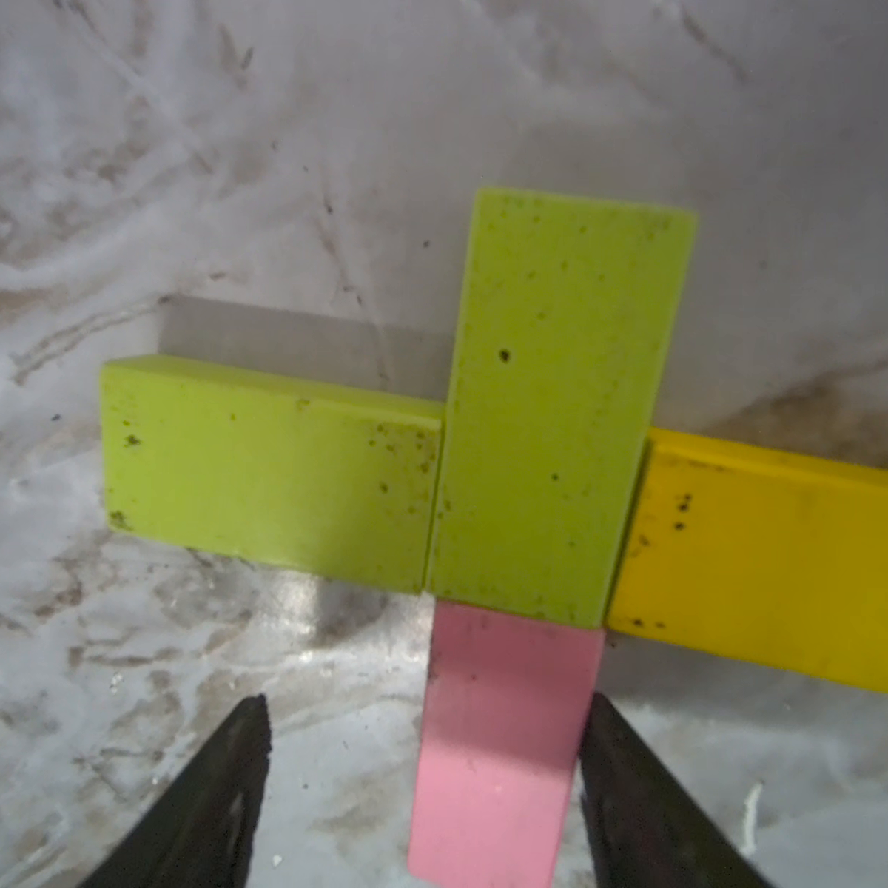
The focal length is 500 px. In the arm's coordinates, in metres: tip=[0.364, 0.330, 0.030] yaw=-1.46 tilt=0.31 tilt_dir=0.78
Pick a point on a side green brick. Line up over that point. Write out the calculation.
Side green brick: pixel (270, 475)
Where the gripper would land: (428, 723)
Error right in the image ≈ -0.025 m
Error up in the image ≈ 0.046 m
Image right, in the arm's axes = (cos(yaw), sin(yaw)) = (cos(-1.46), sin(-1.46)) = (0.111, -0.994)
Image up, in the arm's axes = (-sin(yaw), cos(yaw)) = (0.994, 0.111)
Move = error right × image right + error up × image up = -0.025 × (0.111, -0.994) + 0.046 × (0.994, 0.111) = (0.043, 0.030) m
Goal = tip + move = (0.364, 0.330) + (0.043, 0.030) = (0.407, 0.360) m
Distance to move = √(0.043² + 0.030²) = 0.052 m
Lined up before moving (within 0.02 m)? 0.052 ≥ 0.02, so no
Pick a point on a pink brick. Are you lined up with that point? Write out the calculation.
Pink brick: pixel (499, 738)
Where the gripper would land: (428, 723)
Error right in the image ≈ 0.013 m
Error up in the image ≈ 0.004 m
Image right, in the arm's axes = (cos(yaw), sin(yaw)) = (cos(-1.46), sin(-1.46)) = (0.111, -0.994)
Image up, in the arm's axes = (-sin(yaw), cos(yaw)) = (0.994, 0.111)
Move = error right × image right + error up × image up = 0.013 × (0.111, -0.994) + 0.004 × (0.994, 0.111) = (0.005, -0.012) m
Goal = tip + move = (0.364, 0.330) + (0.005, -0.012) = (0.369, 0.318) m
Distance to move = √(0.005² + (-0.012)²) = 0.013 m
Lined up (within 0.02 m)? 0.013 < 0.02, so yes
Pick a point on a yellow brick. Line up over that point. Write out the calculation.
Yellow brick: pixel (840, 567)
Where the gripper would land: (428, 723)
Error right in the image ≈ 0.062 m
Error up in the image ≈ 0.038 m
Image right, in the arm's axes = (cos(yaw), sin(yaw)) = (cos(-1.46), sin(-1.46)) = (0.111, -0.994)
Image up, in the arm's axes = (-sin(yaw), cos(yaw)) = (0.994, 0.111)
Move = error right × image right + error up × image up = 0.062 × (0.111, -0.994) + 0.038 × (0.994, 0.111) = (0.045, -0.057) m
Goal = tip + move = (0.364, 0.330) + (0.045, -0.057) = (0.409, 0.273) m
Distance to move = √(0.045² + (-0.057)²) = 0.073 m
Lined up before moving (within 0.02 m)? 0.073 ≥ 0.02, so no
